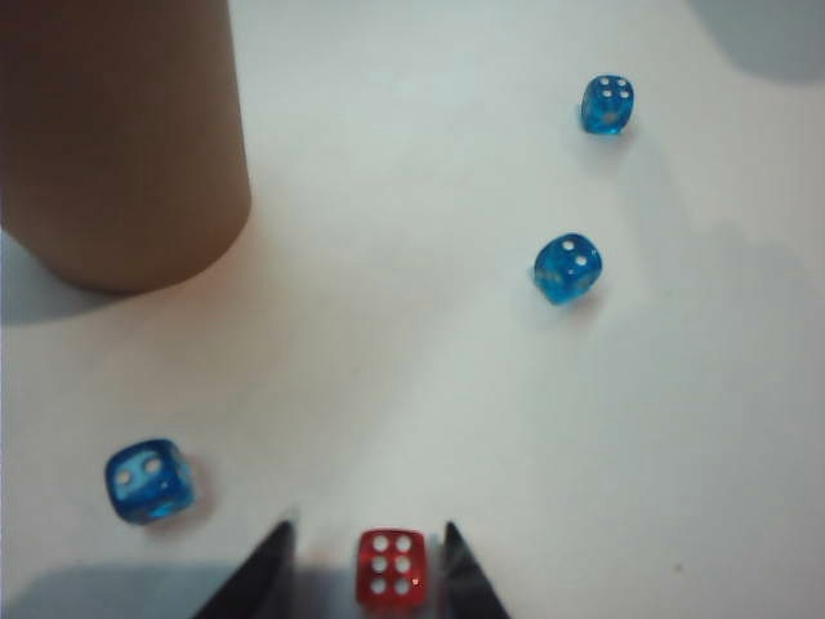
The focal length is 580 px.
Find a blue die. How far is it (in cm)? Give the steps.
Pixel: (147, 473)
Edges: (135, 444), (161, 517)
Size in pixels = sqrt((161 - 135)^2 + (517 - 444)^2) = 77 px
True size ≈ 1.4 cm
Distance from the camera = focal length * true size / size in pixels = 580 * 1.4 / 77 = 10.5 cm
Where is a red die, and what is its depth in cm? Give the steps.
Pixel: (391, 579)
Edges: (357, 568), (426, 568)
Size in pixels = 426 - 357 = 69 px
True size ≈ 1.2 cm
Distance from the camera = focal length * true size / size in pixels = 580 * 1.2 / 69 = 10.1 cm
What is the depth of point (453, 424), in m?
0.124
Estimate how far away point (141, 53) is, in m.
0.087
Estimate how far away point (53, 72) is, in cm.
8.0
